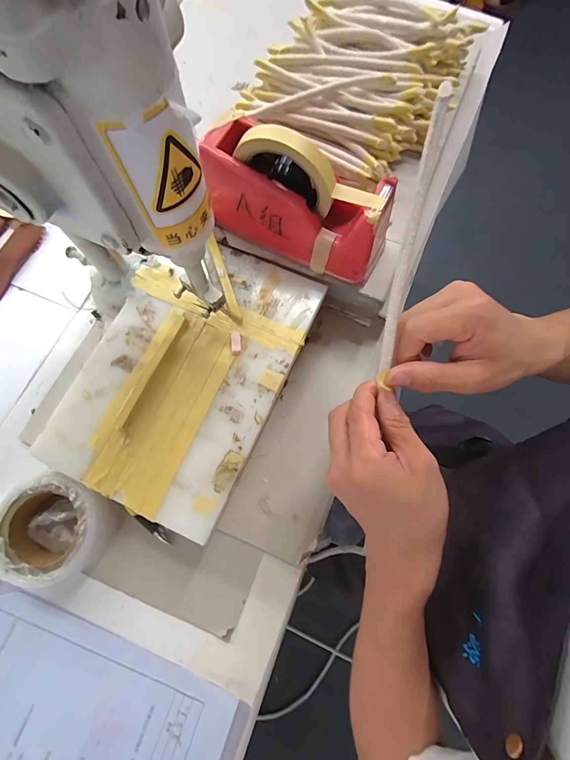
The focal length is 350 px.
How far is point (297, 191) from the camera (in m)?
0.317
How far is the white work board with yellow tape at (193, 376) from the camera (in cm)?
36.6
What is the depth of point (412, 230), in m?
0.240
